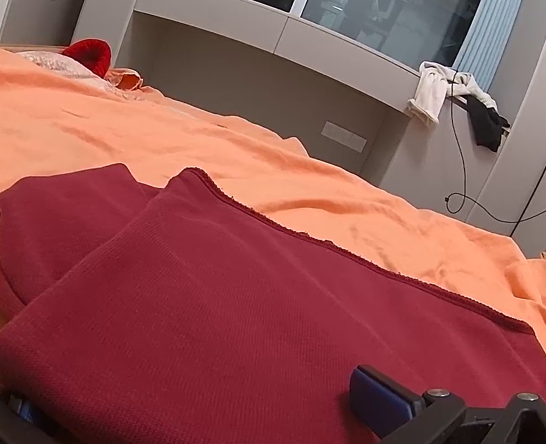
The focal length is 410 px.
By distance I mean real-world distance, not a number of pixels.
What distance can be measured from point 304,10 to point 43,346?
8.410 ft

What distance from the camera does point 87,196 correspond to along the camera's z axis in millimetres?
174

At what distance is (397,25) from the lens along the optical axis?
2.30m

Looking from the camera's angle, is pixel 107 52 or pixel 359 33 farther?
pixel 359 33

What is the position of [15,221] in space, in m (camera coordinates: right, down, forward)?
(-0.102, -0.003, 0.142)

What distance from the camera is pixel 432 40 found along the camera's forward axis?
2315mm

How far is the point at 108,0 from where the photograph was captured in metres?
1.60

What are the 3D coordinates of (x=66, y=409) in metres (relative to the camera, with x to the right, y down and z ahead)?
(-0.052, 0.046, 0.087)

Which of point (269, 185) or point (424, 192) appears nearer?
point (269, 185)

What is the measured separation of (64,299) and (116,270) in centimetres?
2.6

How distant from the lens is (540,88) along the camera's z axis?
157.0cm

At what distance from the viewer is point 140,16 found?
1.72 meters

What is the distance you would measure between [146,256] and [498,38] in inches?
95.87

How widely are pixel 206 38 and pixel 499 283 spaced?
80.69 inches

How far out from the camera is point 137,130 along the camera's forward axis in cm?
45.4

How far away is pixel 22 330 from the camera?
93 mm

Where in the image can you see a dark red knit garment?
(213,320)

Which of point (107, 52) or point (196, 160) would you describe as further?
point (107, 52)
